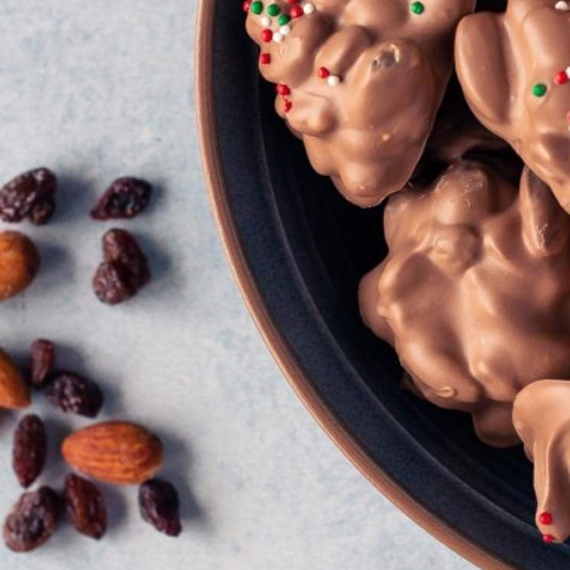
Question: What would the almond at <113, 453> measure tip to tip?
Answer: around 24mm

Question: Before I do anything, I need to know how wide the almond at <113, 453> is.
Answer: around 15mm

